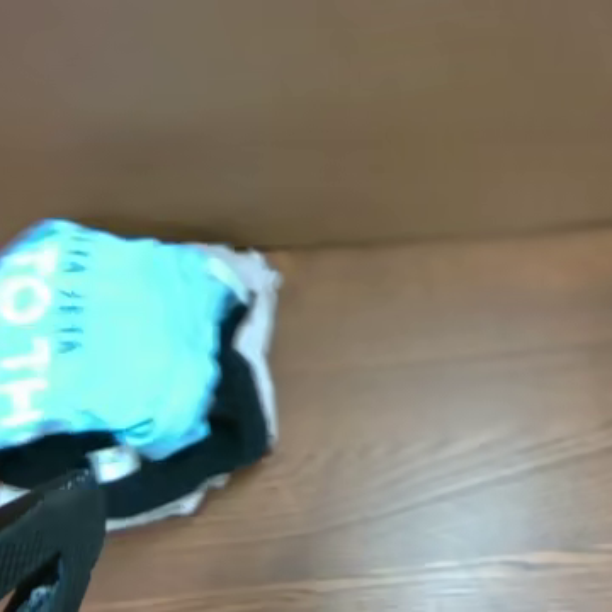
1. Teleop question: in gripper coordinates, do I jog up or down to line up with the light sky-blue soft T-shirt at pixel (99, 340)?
down
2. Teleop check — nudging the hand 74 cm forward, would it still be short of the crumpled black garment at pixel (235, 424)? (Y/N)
N
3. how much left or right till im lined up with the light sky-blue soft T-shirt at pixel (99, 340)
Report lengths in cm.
left 20.5 cm
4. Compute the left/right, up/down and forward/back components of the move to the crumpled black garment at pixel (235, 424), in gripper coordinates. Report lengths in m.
left 0.116 m; down 0.221 m; forward 0.304 m
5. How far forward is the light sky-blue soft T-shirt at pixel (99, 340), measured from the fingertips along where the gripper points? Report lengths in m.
0.288 m
